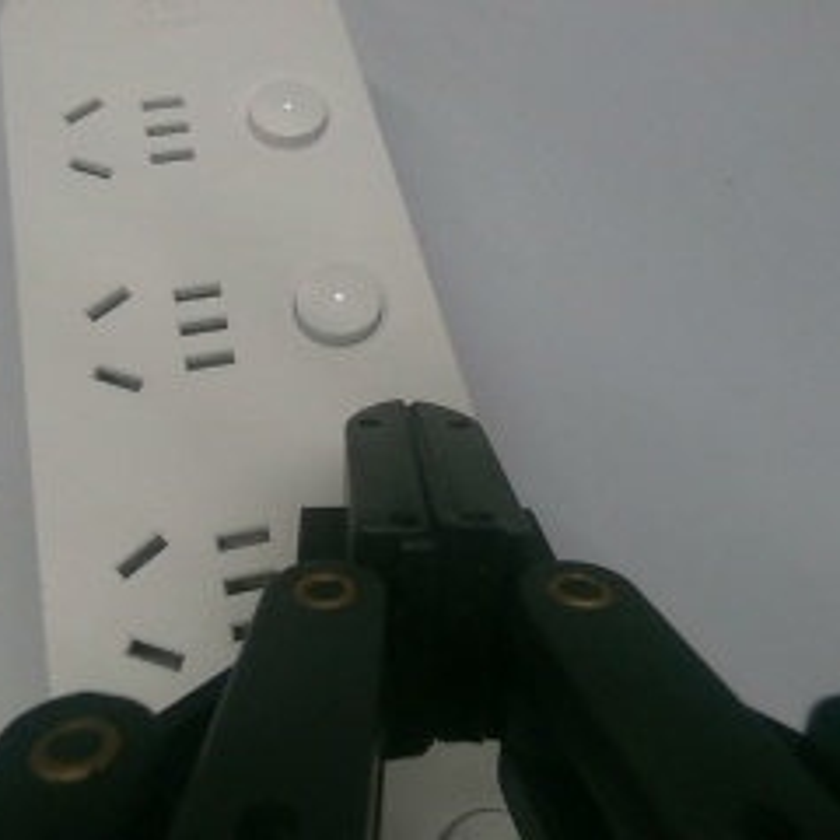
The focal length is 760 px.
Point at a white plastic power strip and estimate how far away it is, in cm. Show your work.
Pixel: (229, 309)
Edges: (27, 358), (442, 326)
Span in the image = sqrt((442 - 27)^2 + (358 - 326)^2) = 416 px
Real span: about 6.5 cm
Depth = focal length * real span / span in the image = 760 * 6.5 / 416 = 11.9 cm
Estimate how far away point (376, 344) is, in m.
0.120
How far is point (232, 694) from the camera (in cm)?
5.7
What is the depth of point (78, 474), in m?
0.108
